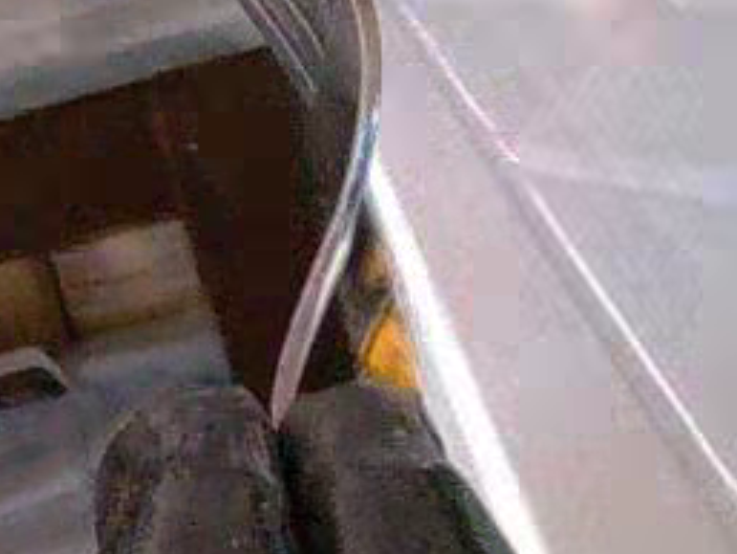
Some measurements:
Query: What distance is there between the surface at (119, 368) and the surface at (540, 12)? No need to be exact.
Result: Around 72 cm, point to point.
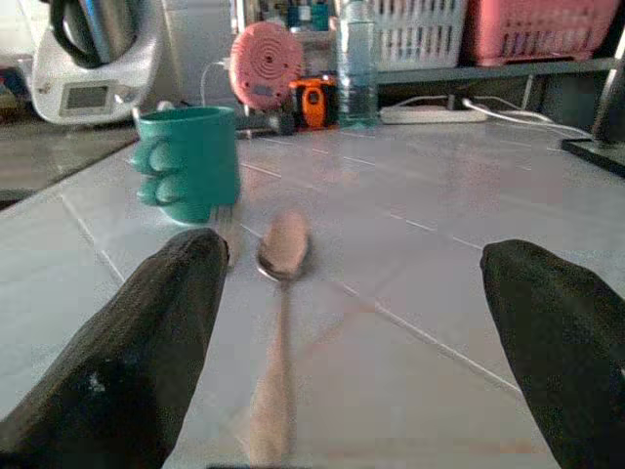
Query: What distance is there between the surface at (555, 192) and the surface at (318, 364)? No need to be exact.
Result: Around 31 cm, point to point.
